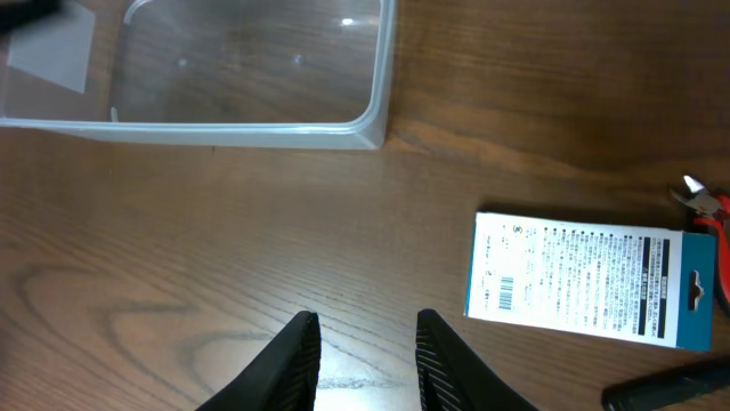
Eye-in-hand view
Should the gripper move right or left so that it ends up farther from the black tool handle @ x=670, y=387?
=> left
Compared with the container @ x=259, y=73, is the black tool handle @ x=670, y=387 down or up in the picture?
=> down
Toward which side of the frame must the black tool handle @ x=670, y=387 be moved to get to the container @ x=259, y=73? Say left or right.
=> left
